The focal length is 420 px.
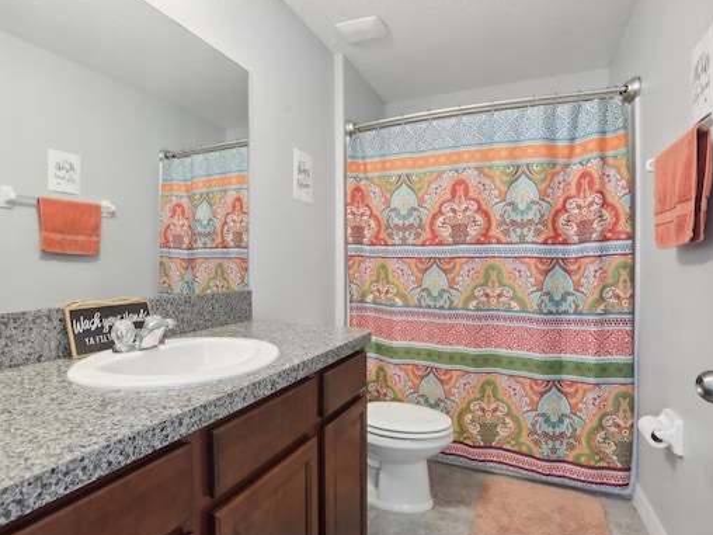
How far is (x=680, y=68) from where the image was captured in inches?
58.4

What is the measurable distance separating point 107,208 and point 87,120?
0.23 metres

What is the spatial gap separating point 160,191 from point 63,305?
0.46 meters

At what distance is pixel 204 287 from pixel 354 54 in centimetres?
166

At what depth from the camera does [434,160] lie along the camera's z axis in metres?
2.27

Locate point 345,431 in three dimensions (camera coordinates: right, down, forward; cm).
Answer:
(-4, 50, 129)

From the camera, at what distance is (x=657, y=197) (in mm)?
1530

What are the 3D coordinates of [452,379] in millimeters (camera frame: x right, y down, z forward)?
(495, 587, 2256)

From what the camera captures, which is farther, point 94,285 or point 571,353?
point 571,353

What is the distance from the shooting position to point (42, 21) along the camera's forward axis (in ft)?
3.15

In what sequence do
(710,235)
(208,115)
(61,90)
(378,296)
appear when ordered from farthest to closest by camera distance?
1. (378,296)
2. (208,115)
3. (710,235)
4. (61,90)

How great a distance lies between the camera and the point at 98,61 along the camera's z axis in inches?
43.8

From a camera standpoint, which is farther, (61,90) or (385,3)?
(385,3)

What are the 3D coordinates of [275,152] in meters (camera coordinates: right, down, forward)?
(-0.36, -0.50, 1.83)

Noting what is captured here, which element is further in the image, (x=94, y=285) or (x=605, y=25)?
(x=605, y=25)

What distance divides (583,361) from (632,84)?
49.3 inches

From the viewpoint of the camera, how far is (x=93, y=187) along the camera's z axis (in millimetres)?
1075

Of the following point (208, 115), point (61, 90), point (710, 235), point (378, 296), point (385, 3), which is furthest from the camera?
point (378, 296)

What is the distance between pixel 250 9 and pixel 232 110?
46 cm

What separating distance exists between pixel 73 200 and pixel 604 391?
222cm

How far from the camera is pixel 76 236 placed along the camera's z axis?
3.37ft

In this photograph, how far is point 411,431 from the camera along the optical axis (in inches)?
70.1

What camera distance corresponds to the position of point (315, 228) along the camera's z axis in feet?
7.27
